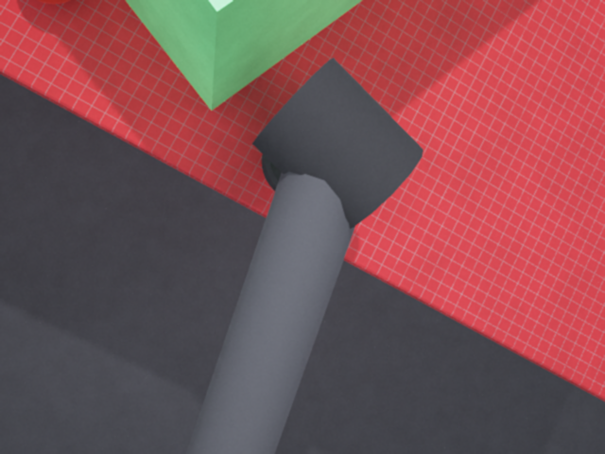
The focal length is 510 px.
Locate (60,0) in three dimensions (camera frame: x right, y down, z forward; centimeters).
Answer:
(-21.2, -19.8, 44.6)

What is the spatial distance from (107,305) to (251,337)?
3.850 ft

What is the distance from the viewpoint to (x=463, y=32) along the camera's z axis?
54.9 cm

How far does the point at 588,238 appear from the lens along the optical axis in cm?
57.2

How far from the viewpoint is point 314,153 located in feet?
0.76

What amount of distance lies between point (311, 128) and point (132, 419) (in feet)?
4.24

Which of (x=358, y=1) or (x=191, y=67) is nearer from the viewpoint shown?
(x=191, y=67)

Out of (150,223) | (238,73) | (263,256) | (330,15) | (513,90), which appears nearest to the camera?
(263,256)

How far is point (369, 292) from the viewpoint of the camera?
4.732 feet

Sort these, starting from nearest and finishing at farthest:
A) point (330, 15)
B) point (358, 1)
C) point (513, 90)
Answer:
point (330, 15) < point (358, 1) < point (513, 90)

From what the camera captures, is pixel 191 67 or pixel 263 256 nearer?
pixel 263 256

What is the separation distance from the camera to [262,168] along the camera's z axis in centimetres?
49.9

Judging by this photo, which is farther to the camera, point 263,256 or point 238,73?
point 238,73

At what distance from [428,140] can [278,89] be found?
0.547 feet

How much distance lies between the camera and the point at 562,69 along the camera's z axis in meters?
0.57

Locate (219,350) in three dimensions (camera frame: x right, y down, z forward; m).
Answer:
(-0.221, 0.330, 1.360)

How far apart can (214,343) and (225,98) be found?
0.98 metres

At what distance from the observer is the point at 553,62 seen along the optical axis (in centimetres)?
56.9

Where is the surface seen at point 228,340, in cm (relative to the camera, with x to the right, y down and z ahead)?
(-3.8, 5.8, 25.9)

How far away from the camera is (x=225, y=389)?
0.828 feet

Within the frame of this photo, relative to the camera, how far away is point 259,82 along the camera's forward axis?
505mm

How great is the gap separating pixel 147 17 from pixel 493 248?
1.357ft

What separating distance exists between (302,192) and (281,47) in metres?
0.27
